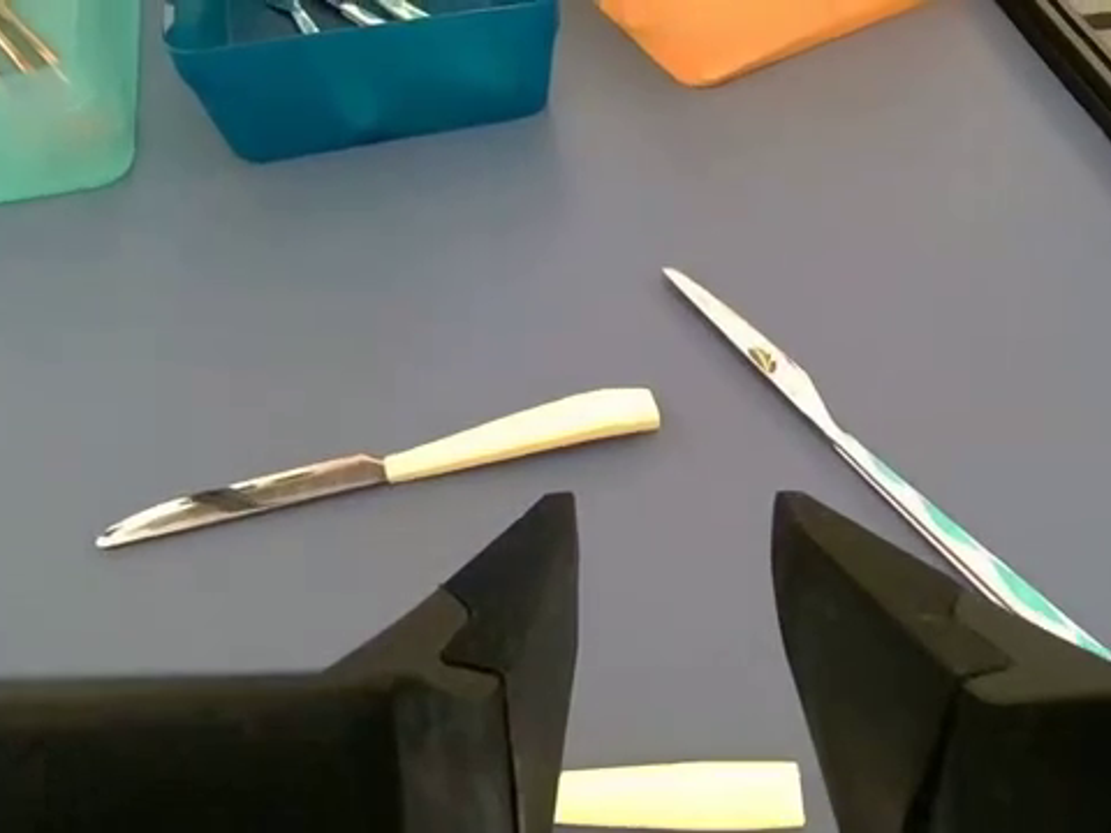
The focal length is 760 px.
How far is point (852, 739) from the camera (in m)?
0.080
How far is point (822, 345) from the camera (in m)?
0.332
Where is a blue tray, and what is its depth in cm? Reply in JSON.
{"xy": [357, 72], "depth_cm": 35.4}
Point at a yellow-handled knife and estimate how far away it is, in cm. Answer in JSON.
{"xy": [394, 470], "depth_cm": 29.1}
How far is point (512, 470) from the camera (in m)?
0.298
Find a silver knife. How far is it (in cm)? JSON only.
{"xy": [855, 466], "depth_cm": 30.0}
